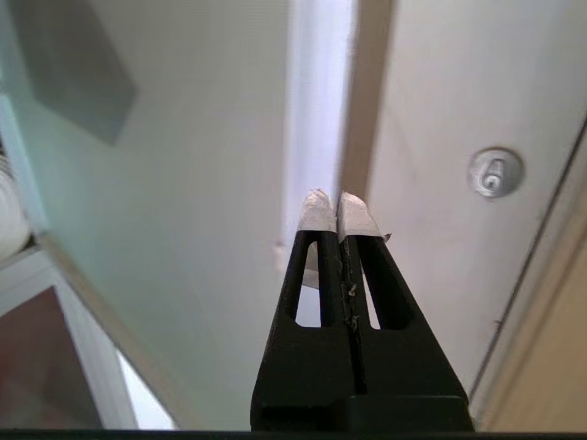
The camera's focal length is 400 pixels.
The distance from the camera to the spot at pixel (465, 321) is 45.2 centimetres.
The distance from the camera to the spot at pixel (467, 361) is 47.2 centimetres.
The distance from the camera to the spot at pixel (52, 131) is 47.8 centimetres.
